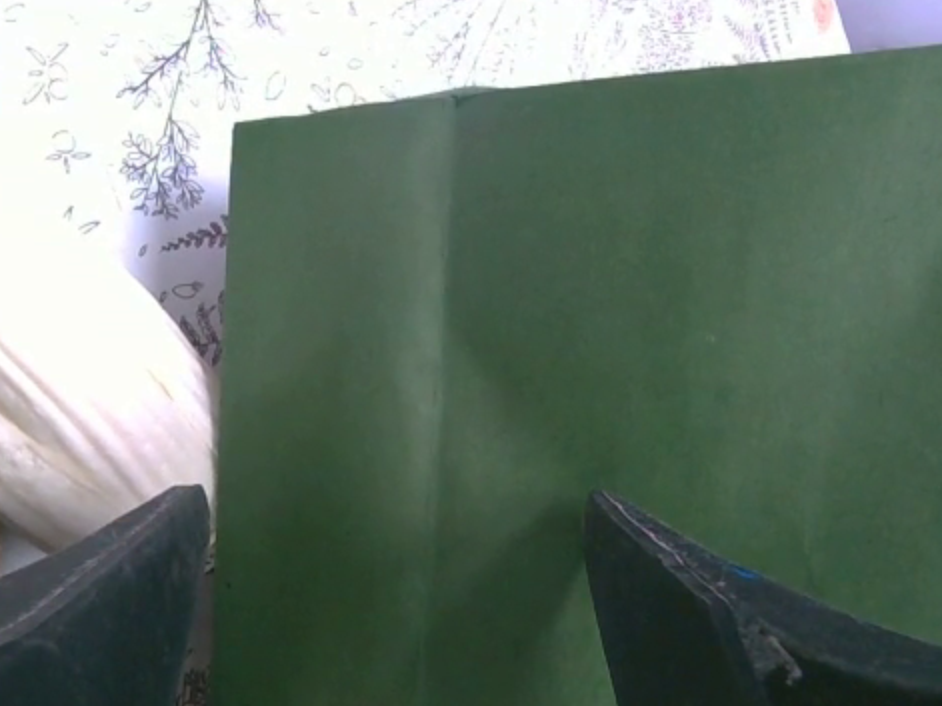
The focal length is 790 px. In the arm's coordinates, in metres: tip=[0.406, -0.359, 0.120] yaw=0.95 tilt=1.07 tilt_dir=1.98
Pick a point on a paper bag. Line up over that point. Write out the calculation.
Paper bag: pixel (745, 301)
Spot straight below the gripper: (339, 499)
Offset right in the image ≈ 0.050 m
Offset up in the image ≈ 0.040 m
Image right, in the arm's axes = (cos(yaw), sin(yaw)) = (cos(0.95), sin(0.95)) = (0.582, 0.813)
Image up, in the arm's axes = (-sin(yaw), cos(yaw)) = (-0.813, 0.582)
Move = offset right × image right + offset up × image up = 0.050 × (0.582, 0.813) + 0.040 × (-0.813, 0.582) = (-0.003, 0.064) m
Goal = tip + move = (0.406, -0.359) + (-0.003, 0.064) = (0.403, -0.295) m
Distance to move = √((-0.003)² + 0.064²) = 0.064 m
Lined up to begin with (within 0.02 m)? 0.064 ≥ 0.02, so no
